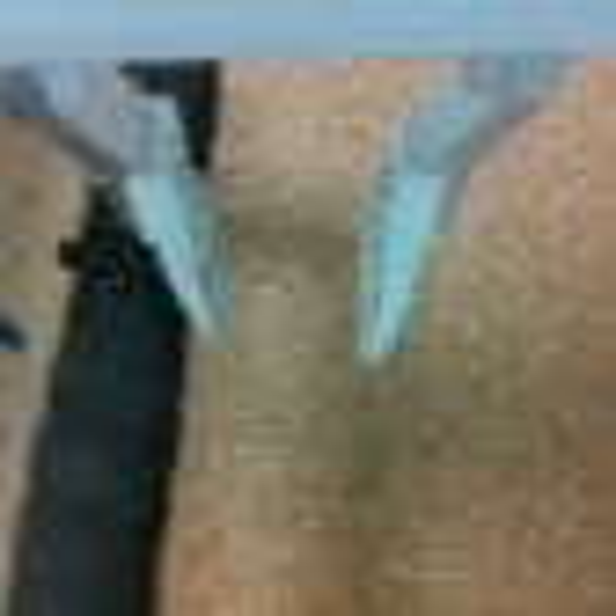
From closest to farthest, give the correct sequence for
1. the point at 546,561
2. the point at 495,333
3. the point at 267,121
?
the point at 546,561
the point at 495,333
the point at 267,121

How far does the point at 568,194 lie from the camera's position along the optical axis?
35.7cm

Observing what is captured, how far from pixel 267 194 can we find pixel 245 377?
9.5cm

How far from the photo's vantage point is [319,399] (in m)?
0.33

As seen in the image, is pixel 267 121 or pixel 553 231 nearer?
pixel 553 231

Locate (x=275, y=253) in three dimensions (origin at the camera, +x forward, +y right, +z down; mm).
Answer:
(363, -19, -27)

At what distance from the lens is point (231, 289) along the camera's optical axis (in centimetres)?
35.7

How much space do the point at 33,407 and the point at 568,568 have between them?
233 mm

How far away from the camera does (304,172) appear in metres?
0.38

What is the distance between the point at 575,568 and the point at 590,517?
2.0 cm

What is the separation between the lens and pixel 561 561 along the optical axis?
0.962ft

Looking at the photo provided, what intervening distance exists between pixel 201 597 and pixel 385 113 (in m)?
0.24

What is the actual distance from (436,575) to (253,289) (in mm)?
147

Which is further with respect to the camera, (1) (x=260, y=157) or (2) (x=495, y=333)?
(1) (x=260, y=157)

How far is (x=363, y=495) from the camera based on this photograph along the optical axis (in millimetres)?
312

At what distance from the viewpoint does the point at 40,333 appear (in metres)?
0.36

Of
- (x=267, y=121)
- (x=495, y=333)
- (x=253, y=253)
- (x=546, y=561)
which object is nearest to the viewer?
(x=546, y=561)

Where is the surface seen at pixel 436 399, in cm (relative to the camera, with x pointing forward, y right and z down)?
(32.4, 5.1, 3.8)

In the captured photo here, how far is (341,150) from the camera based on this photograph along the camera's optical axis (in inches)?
15.05

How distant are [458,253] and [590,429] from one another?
0.313 ft

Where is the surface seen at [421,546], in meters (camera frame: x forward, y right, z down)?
(0.301, 0.041, 0.092)

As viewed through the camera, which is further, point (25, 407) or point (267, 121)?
point (267, 121)

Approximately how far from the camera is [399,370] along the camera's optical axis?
33.2 centimetres
